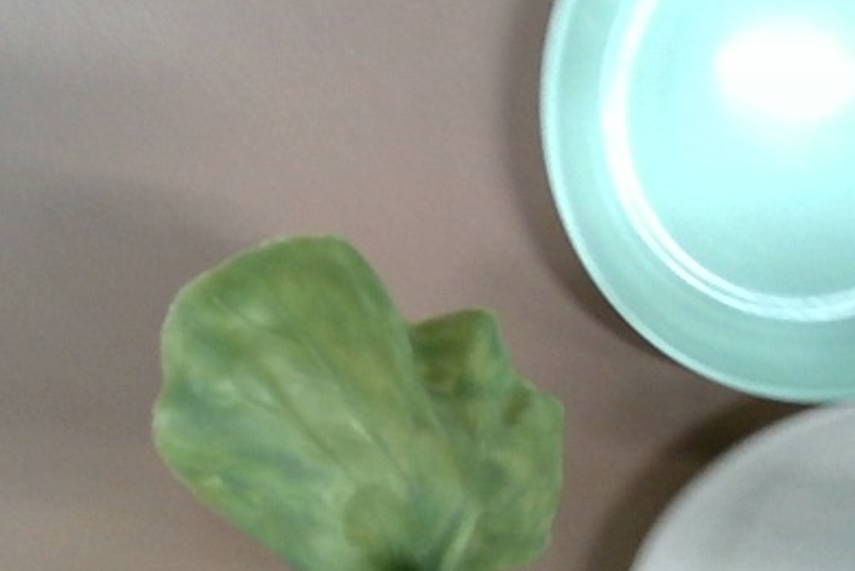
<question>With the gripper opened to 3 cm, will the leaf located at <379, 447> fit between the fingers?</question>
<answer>no</answer>
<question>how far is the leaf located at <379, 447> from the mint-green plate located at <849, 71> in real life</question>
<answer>approx. 22.0 cm</answer>
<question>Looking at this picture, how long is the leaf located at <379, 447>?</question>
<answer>approx. 7.9 cm</answer>
